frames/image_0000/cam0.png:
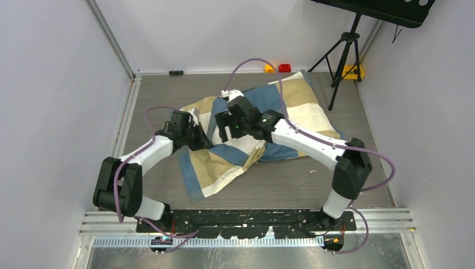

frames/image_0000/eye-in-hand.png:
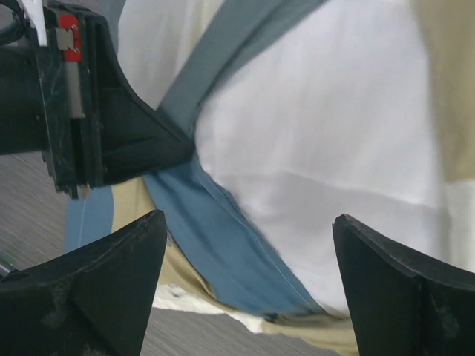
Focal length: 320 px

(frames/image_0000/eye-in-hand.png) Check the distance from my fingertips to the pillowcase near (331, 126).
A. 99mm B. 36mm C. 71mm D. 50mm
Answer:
A.
